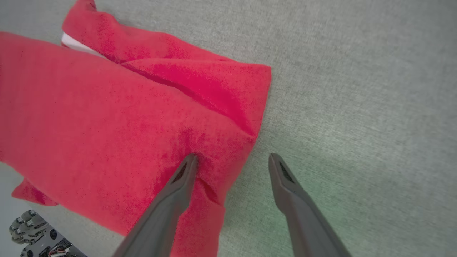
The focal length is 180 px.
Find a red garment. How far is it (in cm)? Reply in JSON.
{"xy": [107, 125], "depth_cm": 11.1}
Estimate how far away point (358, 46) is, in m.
0.123
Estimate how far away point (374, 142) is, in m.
0.116
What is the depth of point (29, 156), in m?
0.120
